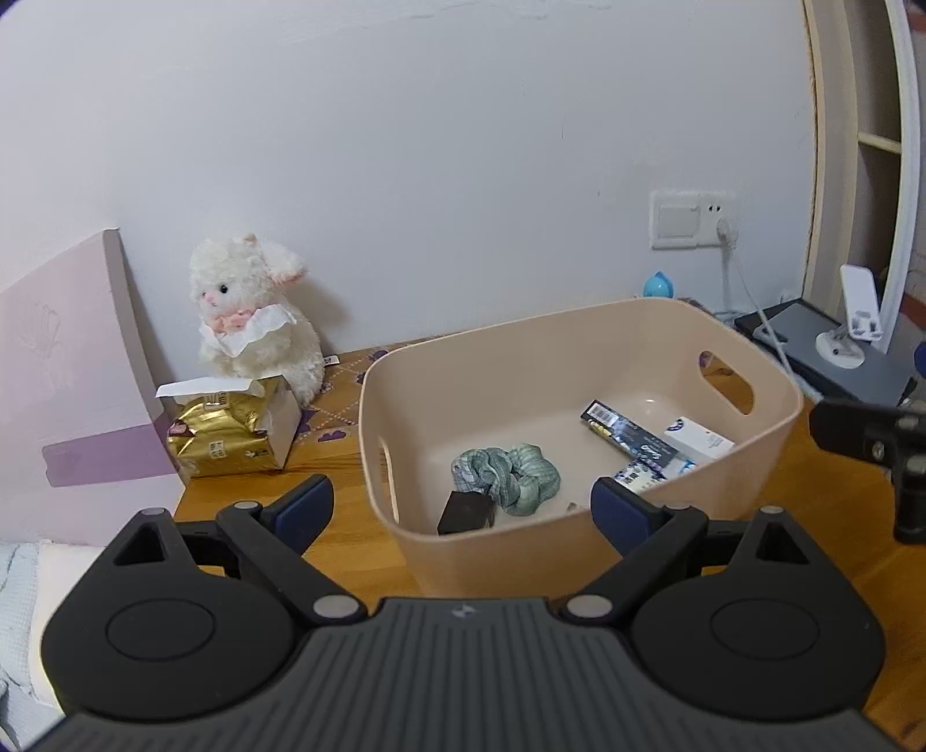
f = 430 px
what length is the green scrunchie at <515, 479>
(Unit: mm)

88 mm

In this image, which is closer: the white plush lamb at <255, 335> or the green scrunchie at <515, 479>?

The green scrunchie

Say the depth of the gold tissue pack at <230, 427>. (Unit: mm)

412 mm

